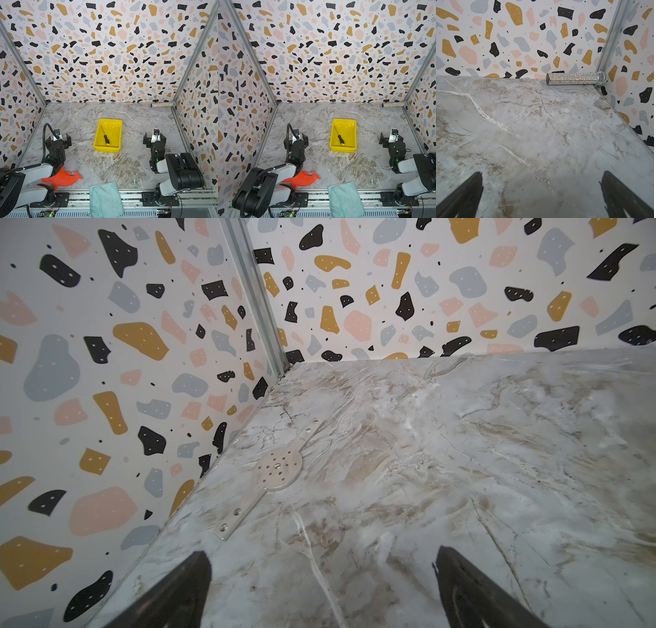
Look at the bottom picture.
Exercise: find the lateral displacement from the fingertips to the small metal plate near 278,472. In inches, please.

Approximately 2.1 in to the left.

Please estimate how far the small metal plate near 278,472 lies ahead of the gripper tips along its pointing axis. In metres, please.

About 0.180 m.

